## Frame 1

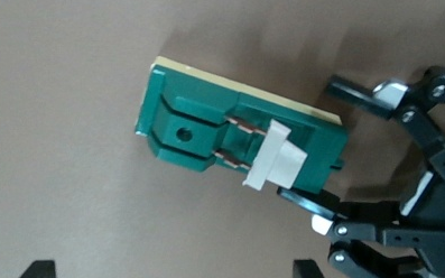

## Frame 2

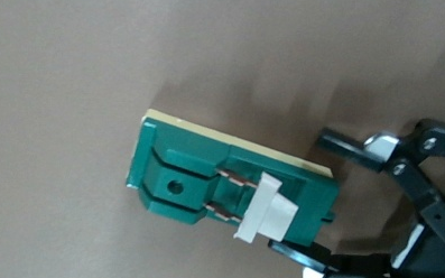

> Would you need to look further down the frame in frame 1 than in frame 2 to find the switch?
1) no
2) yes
1
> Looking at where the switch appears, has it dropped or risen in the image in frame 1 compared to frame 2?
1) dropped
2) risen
2
